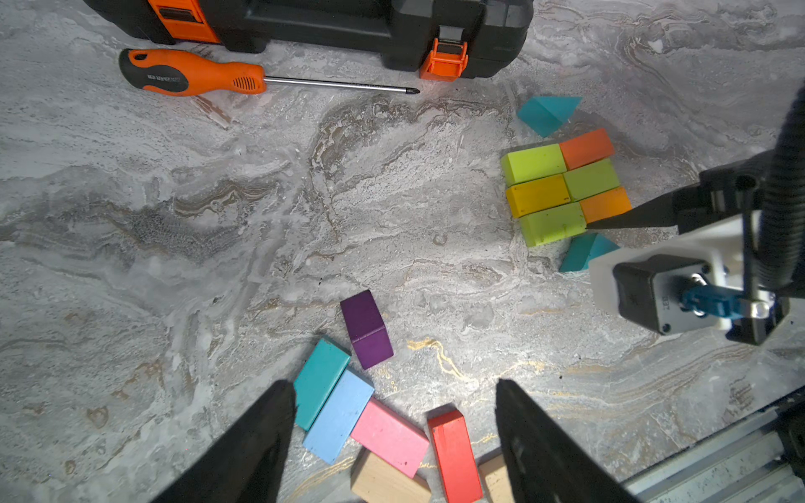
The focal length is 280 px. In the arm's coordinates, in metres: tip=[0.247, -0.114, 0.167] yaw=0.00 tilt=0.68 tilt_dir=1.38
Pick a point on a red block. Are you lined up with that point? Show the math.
Red block: at (448, 426)
Spot straight below the gripper: (371, 339)
Offset right in the image ≈ 0.066 m
Offset up in the image ≈ -0.069 m
Image right, in the arm's axes = (cos(yaw), sin(yaw)) = (cos(0.00), sin(0.00)) = (1.000, 0.000)
Image up, in the arm's axes = (-sin(yaw), cos(yaw)) = (0.000, 1.000)
Move = offset right × image right + offset up × image up = 0.066 × (1.000, 0.000) + (-0.069) × (0.000, 1.000) = (0.066, -0.069) m
New position = tip + move = (0.247, -0.114) + (0.066, -0.069) = (0.313, -0.183) m
Length of the move = √(0.066² + (-0.069)²) = 0.095 m
Lined up (within 0.02 m)? 0.095 ≥ 0.02, so no
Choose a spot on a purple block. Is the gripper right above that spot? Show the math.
Purple block: at (359, 308)
Spot straight below the gripper: (371, 339)
Offset right in the image ≈ -0.010 m
Offset up in the image ≈ 0.023 m
Image right, in the arm's axes = (cos(yaw), sin(yaw)) = (cos(0.00), sin(0.00)) = (1.000, 0.000)
Image up, in the arm's axes = (-sin(yaw), cos(yaw)) = (0.000, 1.000)
Move = offset right × image right + offset up × image up = -0.010 × (1.000, 0.000) + 0.023 × (0.000, 1.000) = (-0.010, 0.023) m
New position = tip + move = (0.247, -0.114) + (-0.010, 0.023) = (0.237, -0.091) m
Length of the move = √((-0.010)² + 0.023²) = 0.025 m
Lined up (within 0.02 m)? 0.025 ≥ 0.02, so no
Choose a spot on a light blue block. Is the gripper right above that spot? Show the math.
Light blue block: at (348, 400)
Spot straight below the gripper: (371, 339)
Offset right in the image ≈ -0.017 m
Offset up in the image ≈ -0.046 m
Image right, in the arm's axes = (cos(yaw), sin(yaw)) = (cos(0.00), sin(0.00)) = (1.000, 0.000)
Image up, in the arm's axes = (-sin(yaw), cos(yaw)) = (0.000, 1.000)
Move = offset right × image right + offset up × image up = -0.017 × (1.000, 0.000) + (-0.046) × (0.000, 1.000) = (-0.017, -0.046) m
New position = tip + move = (0.247, -0.114) + (-0.017, -0.046) = (0.230, -0.160) m
Length of the move = √((-0.017)² + (-0.046)²) = 0.049 m
Lined up (within 0.02 m)? 0.049 ≥ 0.02, so no
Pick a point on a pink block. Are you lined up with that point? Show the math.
Pink block: at (384, 432)
Spot straight below the gripper: (371, 339)
Offset right in the image ≈ 0.012 m
Offset up in the image ≈ -0.070 m
Image right, in the arm's axes = (cos(yaw), sin(yaw)) = (cos(0.00), sin(0.00)) = (1.000, 0.000)
Image up, in the arm's axes = (-sin(yaw), cos(yaw)) = (0.000, 1.000)
Move = offset right × image right + offset up × image up = 0.012 × (1.000, 0.000) + (-0.070) × (0.000, 1.000) = (0.012, -0.070) m
New position = tip + move = (0.247, -0.114) + (0.012, -0.070) = (0.259, -0.184) m
Length of the move = √(0.012² + (-0.070)²) = 0.071 m
Lined up (within 0.02 m)? 0.071 ≥ 0.02, so no
